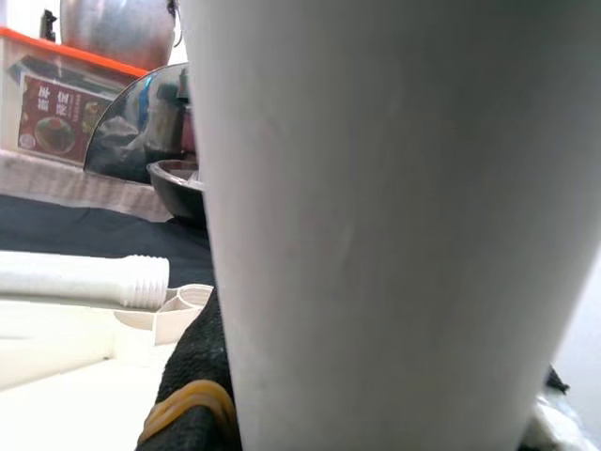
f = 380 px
**Question:** Give me the range from the camera to the surface at x=89, y=217. A rough figure will do.
**Answer:** I'd say 55 cm.

**Question:** Say how far the surface at x=97, y=318 is from the surface at x=13, y=343. A rough figure will do.
**Answer:** ~5 cm

**Question:** From where this photo was taken, how far away is the surface at x=130, y=34? A rough figure will do.
**Answer:** Approximately 90 cm.

**Question:** The surface at x=347, y=82 or the surface at x=97, y=318, farther from camera?
**Answer:** The more distant is the surface at x=97, y=318.

**Question:** If I'm looking through this camera, how far away is the surface at x=6, y=342? A rough figure will do.
**Answer:** About 24 cm from the camera.

